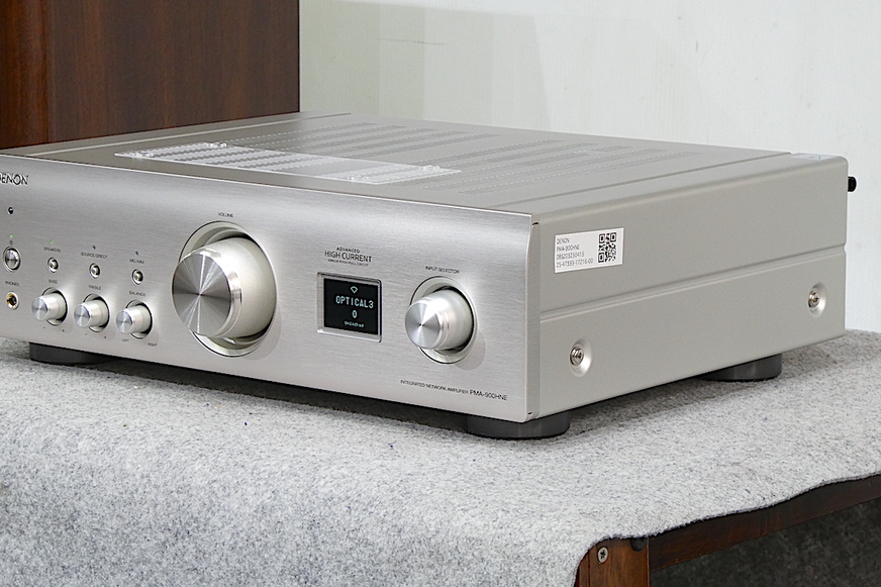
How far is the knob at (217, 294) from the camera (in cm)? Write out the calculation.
Edge pixels: (171, 289), (276, 289)
Actual size ≈ 5.9 cm
Size in pixels = 276 - 171 = 105 px
Focal length ≈ 2970 px
Distance from the camera = focal length × actual size / size in pixels = 2970 × 5.9 / 105 = 166.9 cm
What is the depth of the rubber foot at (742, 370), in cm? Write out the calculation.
Edge pixels: (701, 378), (782, 357)
Actual size ≈ 5.0 cm
Size in pixels = √((782 - 701)² + (378 - 357)²) = 84 px
Distance from the camera = focal length × actual size / size in pixels = 2970 × 5.0 / 84 = 176.8 cm
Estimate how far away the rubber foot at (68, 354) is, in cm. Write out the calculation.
Edge pixels: (29, 348), (106, 361)
Actual size ≈ 4.9 cm
Size in pixels = √((106 - 29)² + (361 - 348)²) = 78 px
Distance from the camera = focal length × actual size / size in pixels = 2970 × 4.9 / 78 = 186.6 cm
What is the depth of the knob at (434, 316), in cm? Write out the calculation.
Edge pixels: (405, 319), (472, 319)
Actual size ≈ 3.6 cm
Size in pixels = 472 - 405 = 67 px
Distance from the camera = focal length × actual size / size in pixels = 2970 × 3.6 / 67 = 159.6 cm
